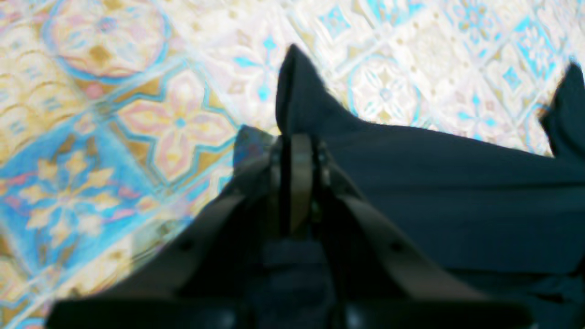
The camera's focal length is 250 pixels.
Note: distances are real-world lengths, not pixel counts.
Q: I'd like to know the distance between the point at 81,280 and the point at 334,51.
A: distance from the point at 81,280 to the point at 334,51 is roughly 27.5 centimeters
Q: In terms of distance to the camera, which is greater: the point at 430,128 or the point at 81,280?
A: Between the point at 430,128 and the point at 81,280, the one lying at greater depth is the point at 430,128.
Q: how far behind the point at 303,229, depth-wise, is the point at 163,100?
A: The extra depth of the point at 163,100 over the point at 303,229 is 9.4 centimeters.
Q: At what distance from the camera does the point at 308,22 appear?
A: The camera sees the point at 308,22 at a depth of 23.7 centimeters.
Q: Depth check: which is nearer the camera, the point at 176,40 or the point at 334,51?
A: Depth-wise, of the point at 176,40 and the point at 334,51, the nearer is the point at 176,40.
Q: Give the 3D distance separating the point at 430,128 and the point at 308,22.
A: The real-world distance between the point at 430,128 and the point at 308,22 is approximately 16.5 centimeters.
